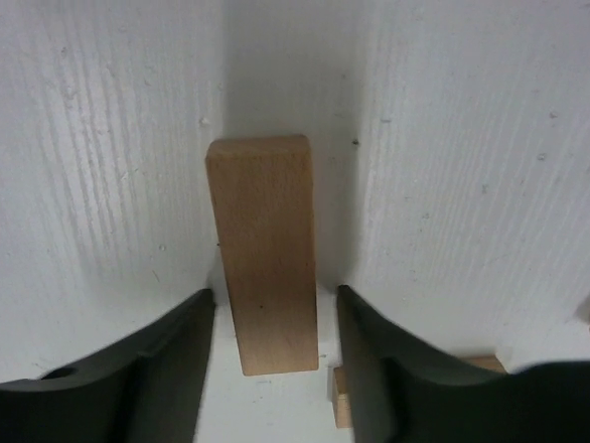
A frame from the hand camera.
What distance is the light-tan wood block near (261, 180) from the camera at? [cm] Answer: 11.3 centimeters.
